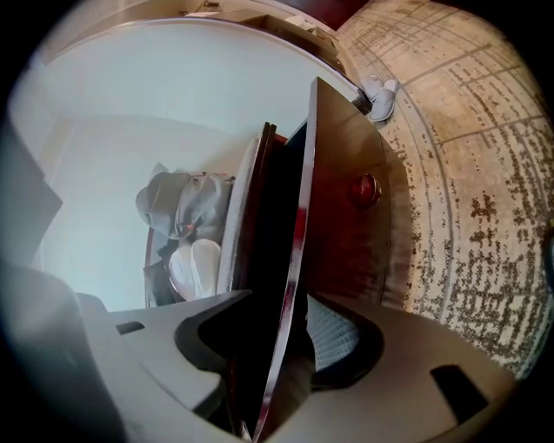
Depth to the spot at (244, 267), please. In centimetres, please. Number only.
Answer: 20.9
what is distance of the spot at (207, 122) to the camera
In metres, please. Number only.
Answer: 0.720
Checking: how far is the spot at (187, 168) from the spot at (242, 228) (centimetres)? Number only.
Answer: 77.5
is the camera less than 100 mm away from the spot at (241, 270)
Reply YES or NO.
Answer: NO.
